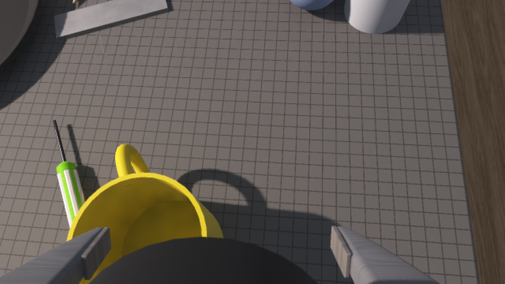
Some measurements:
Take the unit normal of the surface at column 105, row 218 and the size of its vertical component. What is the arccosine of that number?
90 deg

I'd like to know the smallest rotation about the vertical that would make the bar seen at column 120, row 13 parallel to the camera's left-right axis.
16 deg

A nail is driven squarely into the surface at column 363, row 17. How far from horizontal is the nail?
1 deg

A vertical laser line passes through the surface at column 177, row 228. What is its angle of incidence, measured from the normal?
0 deg

